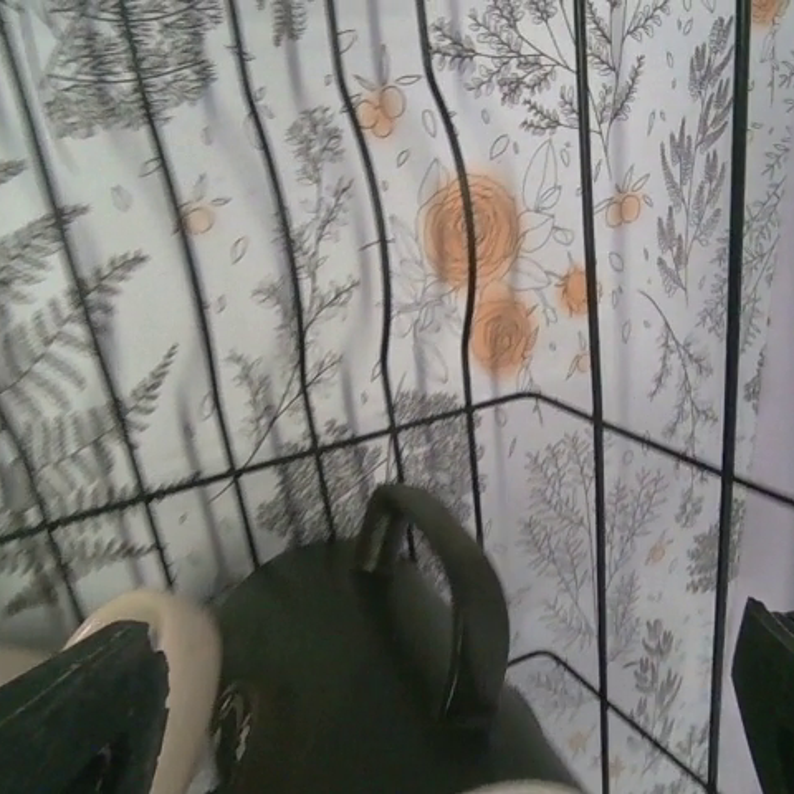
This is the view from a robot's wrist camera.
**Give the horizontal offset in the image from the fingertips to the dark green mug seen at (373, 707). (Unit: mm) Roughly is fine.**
Left 21 millimetres

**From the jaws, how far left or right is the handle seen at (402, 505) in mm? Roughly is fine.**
Left 18 millimetres

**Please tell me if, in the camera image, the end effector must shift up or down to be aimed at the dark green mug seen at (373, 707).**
Down

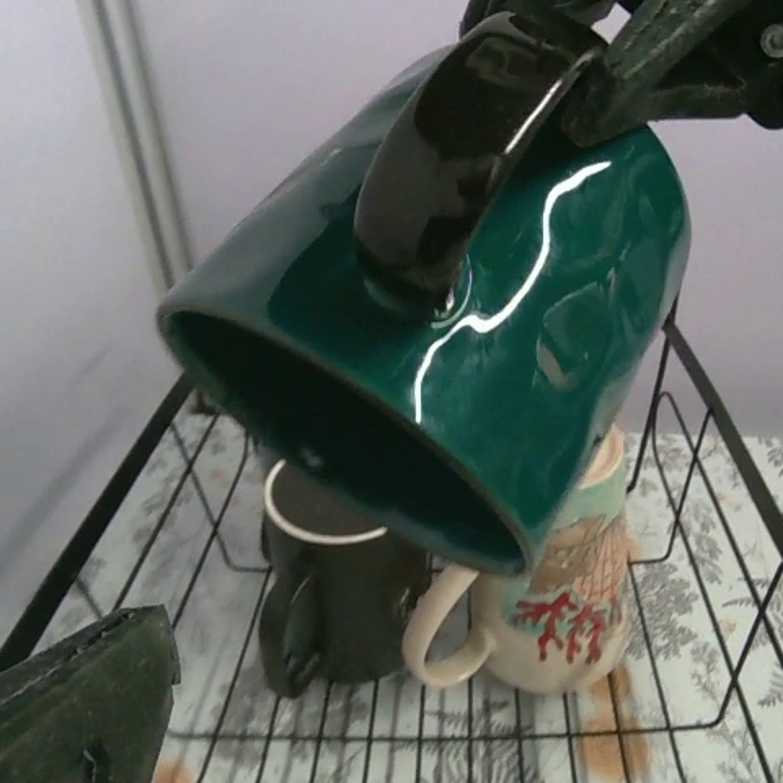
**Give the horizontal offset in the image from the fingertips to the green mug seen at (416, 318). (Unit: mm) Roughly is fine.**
Left 12 millimetres

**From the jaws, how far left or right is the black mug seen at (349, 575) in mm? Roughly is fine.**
Left 70 millimetres

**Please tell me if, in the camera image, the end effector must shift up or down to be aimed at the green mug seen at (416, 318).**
Up

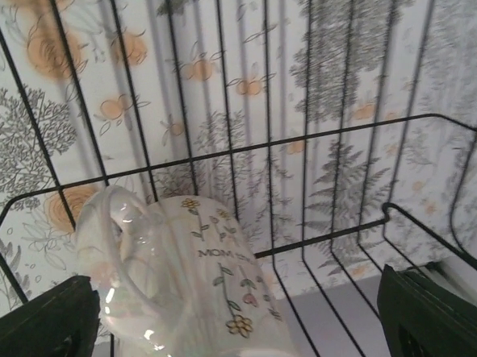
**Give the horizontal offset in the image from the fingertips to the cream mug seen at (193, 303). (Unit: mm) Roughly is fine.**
Left 23 millimetres

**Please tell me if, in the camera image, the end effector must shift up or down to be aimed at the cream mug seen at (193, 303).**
Down

